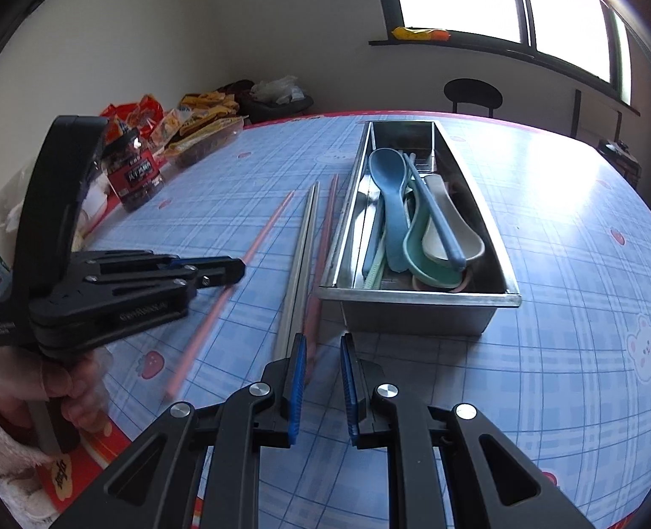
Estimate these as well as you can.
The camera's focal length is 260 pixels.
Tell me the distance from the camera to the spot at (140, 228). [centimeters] 31
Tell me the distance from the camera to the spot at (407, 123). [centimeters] 29
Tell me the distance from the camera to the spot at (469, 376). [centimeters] 11
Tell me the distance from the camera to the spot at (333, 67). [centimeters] 98
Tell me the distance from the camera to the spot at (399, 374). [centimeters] 12
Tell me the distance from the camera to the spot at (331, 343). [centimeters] 14
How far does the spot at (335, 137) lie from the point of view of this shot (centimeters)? 39
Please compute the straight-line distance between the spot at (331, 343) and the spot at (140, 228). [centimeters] 34
